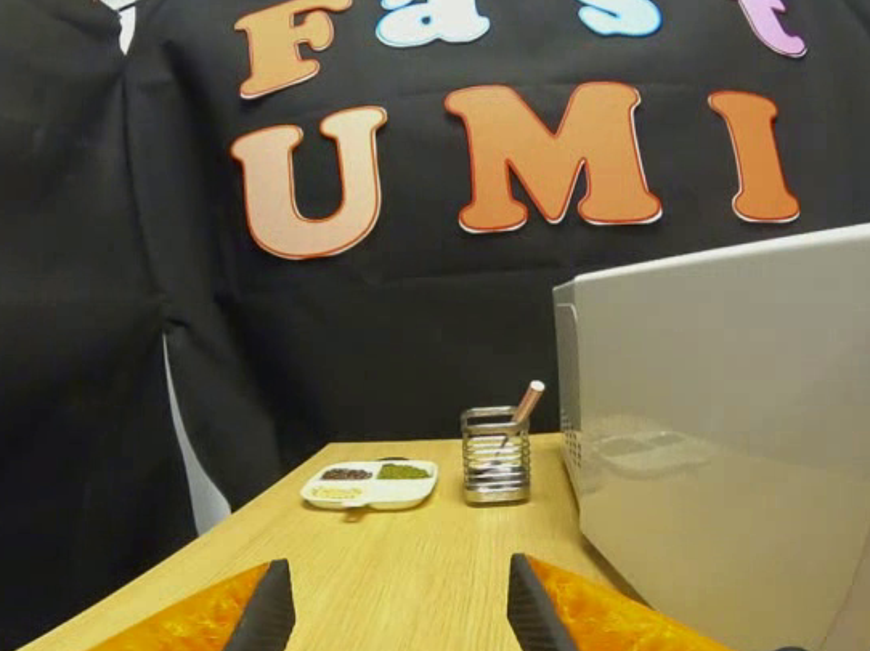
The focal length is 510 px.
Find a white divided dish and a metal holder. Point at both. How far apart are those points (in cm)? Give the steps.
White divided dish: pixel (371, 491), depth: about 61.1 cm
Metal holder: pixel (493, 440), depth: about 59.5 cm
Gap across the image: about 16.5 cm
Depth gap = 61.1 - 59.5 = 1.6 cm
Distance = sqrt(gap across the image^2 + depth gap^2) = sqrt(16.5^2 + 1.6^2) = 16.6 cm
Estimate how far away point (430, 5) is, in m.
0.837
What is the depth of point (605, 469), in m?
0.382
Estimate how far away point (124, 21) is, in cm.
95.8
